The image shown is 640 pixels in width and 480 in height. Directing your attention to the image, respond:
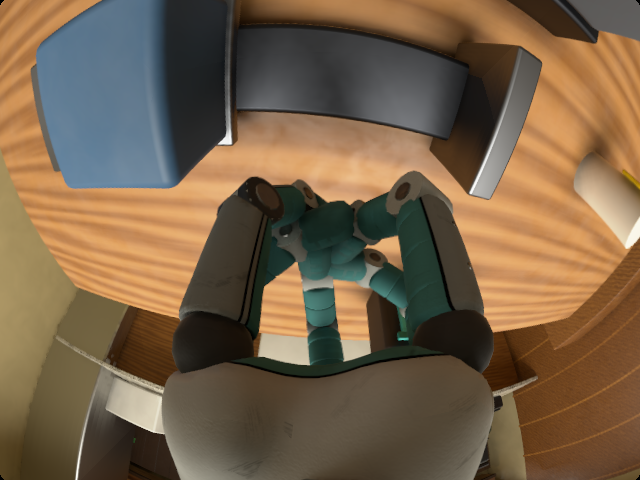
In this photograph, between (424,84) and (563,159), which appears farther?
(563,159)

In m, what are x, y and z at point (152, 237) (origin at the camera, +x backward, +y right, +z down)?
(-0.284, -0.239, -0.004)

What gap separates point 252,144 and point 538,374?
307.5 cm

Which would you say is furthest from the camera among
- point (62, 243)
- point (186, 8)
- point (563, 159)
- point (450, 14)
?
point (62, 243)

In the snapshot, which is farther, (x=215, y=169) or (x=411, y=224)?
(x=215, y=169)

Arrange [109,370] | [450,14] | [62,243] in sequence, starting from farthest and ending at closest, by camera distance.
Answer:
[109,370], [62,243], [450,14]

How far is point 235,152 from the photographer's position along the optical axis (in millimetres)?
206

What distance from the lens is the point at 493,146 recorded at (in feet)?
0.374

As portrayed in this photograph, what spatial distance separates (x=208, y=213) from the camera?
256 mm

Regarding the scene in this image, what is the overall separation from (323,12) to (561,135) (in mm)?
288

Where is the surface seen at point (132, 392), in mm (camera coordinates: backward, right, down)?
(-1326, -1638, 1333)

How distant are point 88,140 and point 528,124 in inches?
14.20

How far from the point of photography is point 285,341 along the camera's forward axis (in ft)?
5.920

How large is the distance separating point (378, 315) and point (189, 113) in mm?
293

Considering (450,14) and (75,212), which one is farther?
(75,212)

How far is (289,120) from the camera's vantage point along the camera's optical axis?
0.187 meters

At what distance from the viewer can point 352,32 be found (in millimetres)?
116

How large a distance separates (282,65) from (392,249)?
9.22 inches

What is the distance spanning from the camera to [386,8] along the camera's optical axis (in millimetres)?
116

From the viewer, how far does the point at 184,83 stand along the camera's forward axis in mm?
86

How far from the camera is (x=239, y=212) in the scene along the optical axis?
66mm

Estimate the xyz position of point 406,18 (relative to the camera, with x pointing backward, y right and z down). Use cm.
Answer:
(-12.0, 6.7, -17.2)

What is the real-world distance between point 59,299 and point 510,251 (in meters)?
3.313
